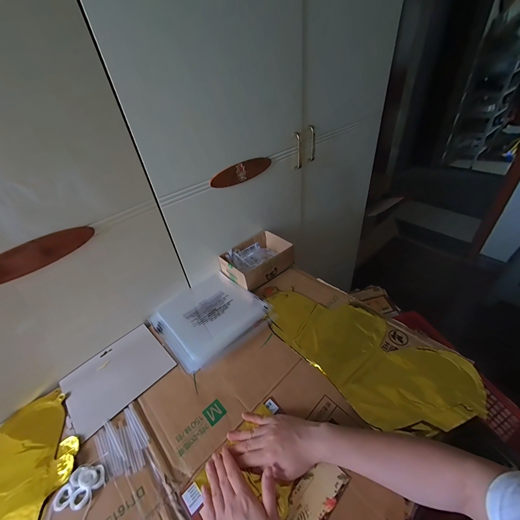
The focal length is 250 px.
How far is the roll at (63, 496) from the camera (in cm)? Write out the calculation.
Opposite edges: (69, 484), (55, 511)
Physical span ≈ 4.7 cm
Apparent span = sqrt((69 - 55)^2 + (511 - 484)^2) = 30 px
Depth = focal length * physical span / apparent span = 250 * 4.7 / 30 = 39.2 cm
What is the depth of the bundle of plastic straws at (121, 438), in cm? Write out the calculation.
Opposite edges: (109, 421), (134, 472)
Physical span ≈ 9.8 cm
Apparent span = sqrt((134 - 109)^2 + (472 - 421)^2) = 57 px
Depth = focal length * physical span / apparent span = 250 * 9.8 / 57 = 43.0 cm
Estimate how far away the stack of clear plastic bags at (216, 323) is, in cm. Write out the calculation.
Opposite edges: (167, 349), (246, 289)
Physical span ≈ 24.6 cm
Apparent span = sqrt((246 - 167)^2 + (349 - 289)^2) = 99 px
Depth = focal length * physical span / apparent span = 250 * 24.6 / 99 = 62.1 cm
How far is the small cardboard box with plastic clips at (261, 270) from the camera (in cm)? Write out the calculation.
Opposite edges: (228, 278), (288, 241)
Physical span ≈ 20.2 cm
Apparent span = sqrt((288 - 228)^2 + (278 - 241)^2) = 70 px
Depth = focal length * physical span / apparent span = 250 * 20.2 / 70 = 72.1 cm
